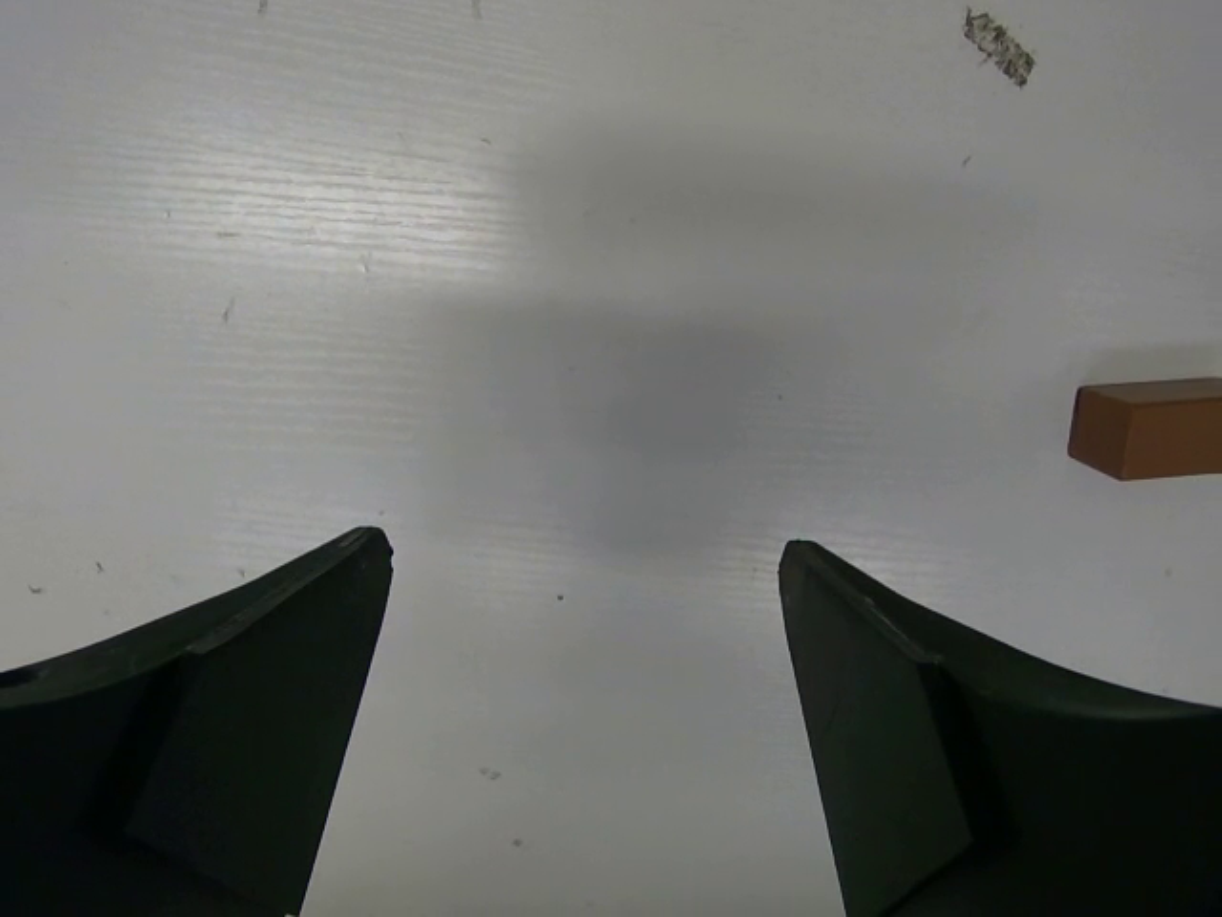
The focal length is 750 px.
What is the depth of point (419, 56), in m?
0.237
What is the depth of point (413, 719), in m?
0.310
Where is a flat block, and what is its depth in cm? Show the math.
Location: (1146, 426)
Endpoints: (1142, 383), (1148, 479)
Apparent size = √((1148 − 1142)² + (479 − 383)²) = 96 px
Physical size ≈ 3.7 cm
Distance from the camera = focal length × physical size ÷ apparent size = 750 × 3.7 ÷ 96 = 28.9 cm
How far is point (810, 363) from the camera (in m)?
0.279
